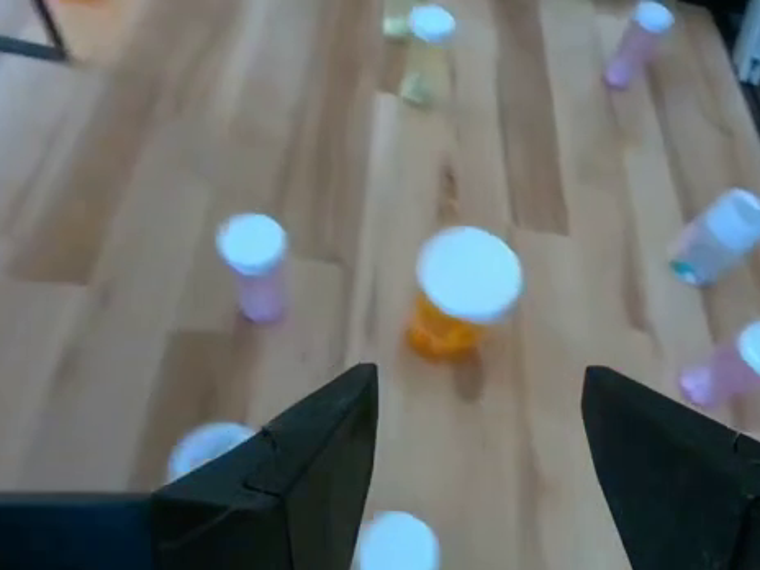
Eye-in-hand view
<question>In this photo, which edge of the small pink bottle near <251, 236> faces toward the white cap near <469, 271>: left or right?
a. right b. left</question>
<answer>a</answer>
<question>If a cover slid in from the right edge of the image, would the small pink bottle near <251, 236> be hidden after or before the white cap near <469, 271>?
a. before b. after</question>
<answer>b</answer>
